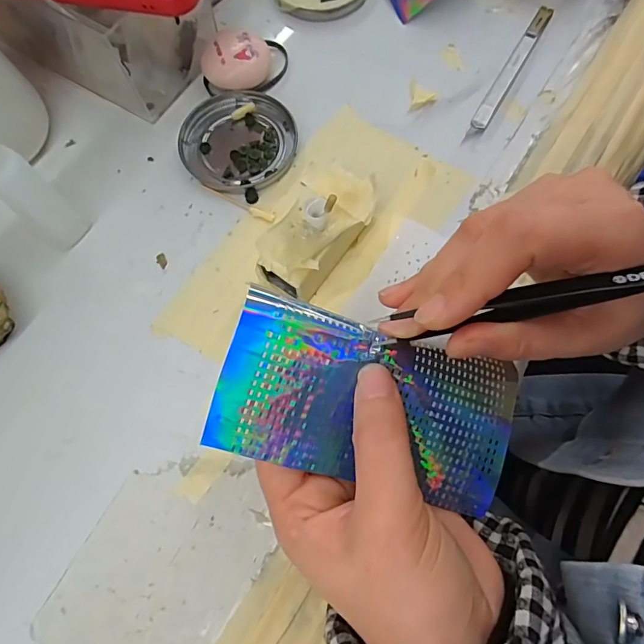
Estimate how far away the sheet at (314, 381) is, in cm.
19.2
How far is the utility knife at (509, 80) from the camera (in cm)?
33.9
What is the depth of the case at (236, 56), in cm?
33.2
